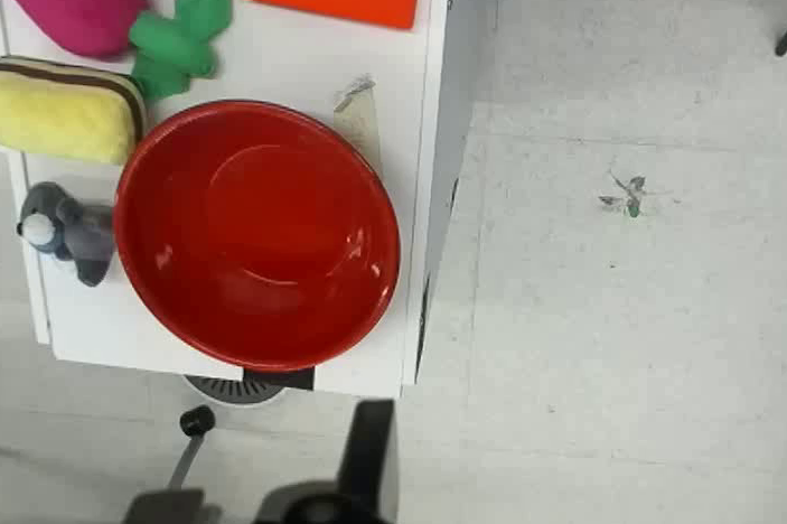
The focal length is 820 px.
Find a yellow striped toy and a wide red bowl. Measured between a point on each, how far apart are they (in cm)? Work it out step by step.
Yellow striped toy: at (57, 112), depth ≈ 42.8 cm
Wide red bowl: at (259, 235), depth ≈ 50.3 cm
Gap across the image ≈ 10.1 cm
Depth gap = 50.3 - 42.8 = 7.5 cm
Total distance = √(gap across the image² + depth gap²) = √(10.1² + 7.5²) = 12.6 cm
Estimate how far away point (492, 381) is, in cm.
149.3
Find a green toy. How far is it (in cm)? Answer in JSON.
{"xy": [175, 45], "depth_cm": 43.5}
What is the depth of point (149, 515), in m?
0.111
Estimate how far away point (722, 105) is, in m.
1.241
